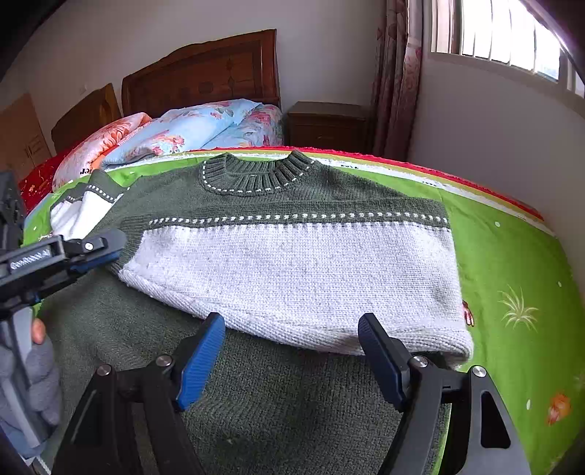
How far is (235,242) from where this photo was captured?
0.171m

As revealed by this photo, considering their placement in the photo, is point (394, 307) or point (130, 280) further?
point (130, 280)

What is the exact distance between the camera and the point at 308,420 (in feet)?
0.312

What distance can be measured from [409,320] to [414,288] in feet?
0.085

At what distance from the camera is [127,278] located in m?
0.154

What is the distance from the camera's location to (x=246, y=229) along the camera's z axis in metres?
0.178

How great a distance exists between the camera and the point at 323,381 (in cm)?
11.1

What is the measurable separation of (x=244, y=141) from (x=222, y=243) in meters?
0.858

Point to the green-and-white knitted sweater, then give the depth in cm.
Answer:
[293, 256], 16.0 cm

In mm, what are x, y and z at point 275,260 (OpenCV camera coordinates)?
(-11, 4, 158)

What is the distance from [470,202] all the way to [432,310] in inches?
8.23

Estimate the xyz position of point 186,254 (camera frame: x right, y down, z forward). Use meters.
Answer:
(-0.084, -0.001, 0.168)

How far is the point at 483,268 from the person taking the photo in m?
0.158

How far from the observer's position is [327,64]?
1044 millimetres

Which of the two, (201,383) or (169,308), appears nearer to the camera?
(201,383)

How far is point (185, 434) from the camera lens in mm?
41

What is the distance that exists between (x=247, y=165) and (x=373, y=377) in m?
0.267

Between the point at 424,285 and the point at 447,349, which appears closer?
the point at 447,349
